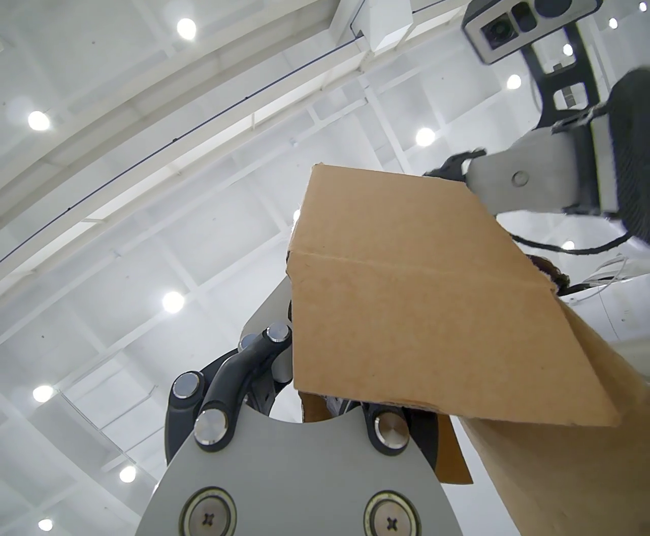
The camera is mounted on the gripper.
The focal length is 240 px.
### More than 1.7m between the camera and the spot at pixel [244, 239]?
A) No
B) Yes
B)

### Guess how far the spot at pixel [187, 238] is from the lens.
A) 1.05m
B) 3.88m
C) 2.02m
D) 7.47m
B)

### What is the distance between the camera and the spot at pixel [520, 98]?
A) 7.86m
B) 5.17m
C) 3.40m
C)

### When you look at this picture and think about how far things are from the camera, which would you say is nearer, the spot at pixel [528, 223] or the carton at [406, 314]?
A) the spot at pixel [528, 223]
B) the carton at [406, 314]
B)

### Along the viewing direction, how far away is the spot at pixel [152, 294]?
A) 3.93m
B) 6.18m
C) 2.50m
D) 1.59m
A)

